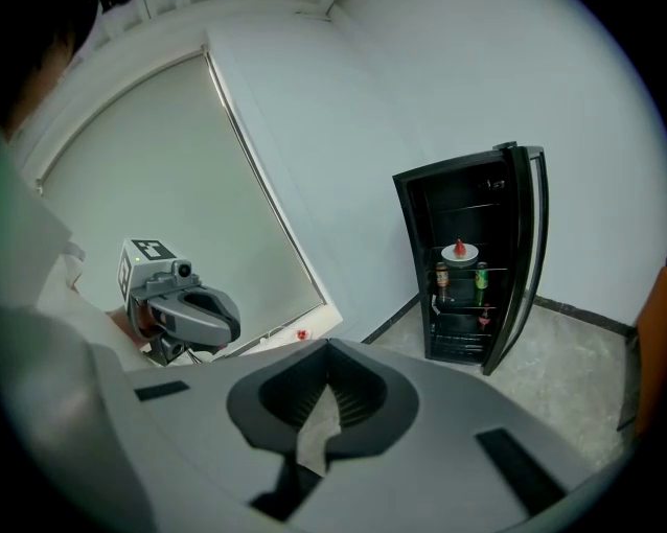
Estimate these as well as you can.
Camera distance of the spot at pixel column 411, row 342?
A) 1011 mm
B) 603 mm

A)

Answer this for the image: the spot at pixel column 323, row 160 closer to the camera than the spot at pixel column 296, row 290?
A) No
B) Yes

B)

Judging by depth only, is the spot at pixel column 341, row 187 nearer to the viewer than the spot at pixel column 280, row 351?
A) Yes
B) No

B)

